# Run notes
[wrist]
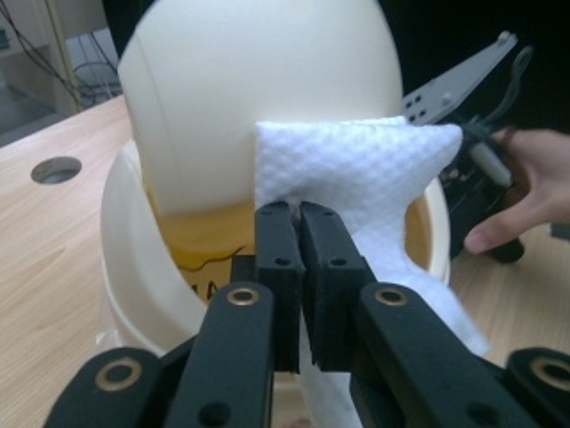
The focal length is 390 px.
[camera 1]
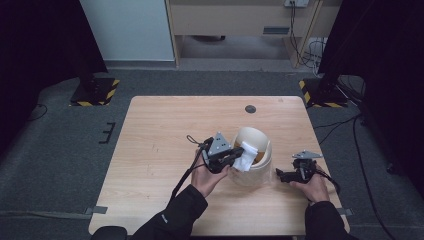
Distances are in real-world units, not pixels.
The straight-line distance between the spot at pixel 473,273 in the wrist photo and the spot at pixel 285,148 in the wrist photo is 11.3 inches.
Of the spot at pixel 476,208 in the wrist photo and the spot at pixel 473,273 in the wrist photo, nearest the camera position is the spot at pixel 476,208 in the wrist photo.
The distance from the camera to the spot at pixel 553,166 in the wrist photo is 10.3 inches.
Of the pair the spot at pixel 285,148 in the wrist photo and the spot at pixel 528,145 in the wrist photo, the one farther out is the spot at pixel 528,145 in the wrist photo.
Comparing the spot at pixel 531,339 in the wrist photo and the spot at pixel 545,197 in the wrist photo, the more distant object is the spot at pixel 531,339 in the wrist photo.
